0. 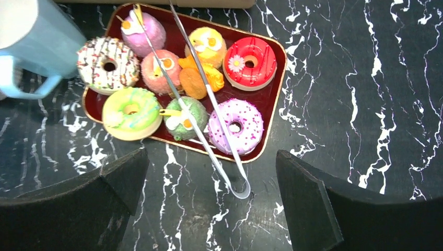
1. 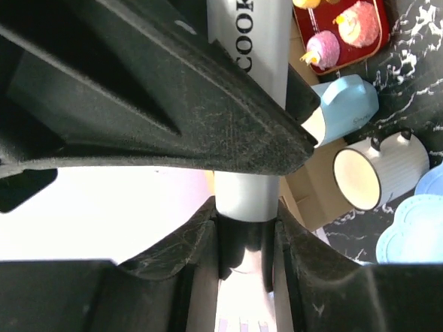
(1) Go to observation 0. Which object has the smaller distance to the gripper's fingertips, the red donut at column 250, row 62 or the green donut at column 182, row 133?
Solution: green donut
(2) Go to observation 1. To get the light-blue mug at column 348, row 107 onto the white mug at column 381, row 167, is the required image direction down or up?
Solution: down
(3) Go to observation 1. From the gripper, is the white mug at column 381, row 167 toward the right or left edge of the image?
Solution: right
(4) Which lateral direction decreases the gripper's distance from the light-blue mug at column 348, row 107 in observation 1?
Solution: right
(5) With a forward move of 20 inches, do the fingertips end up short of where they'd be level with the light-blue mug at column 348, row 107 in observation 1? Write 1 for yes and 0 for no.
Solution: 0
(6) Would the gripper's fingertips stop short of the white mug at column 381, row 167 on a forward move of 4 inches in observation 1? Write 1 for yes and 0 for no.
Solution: 1
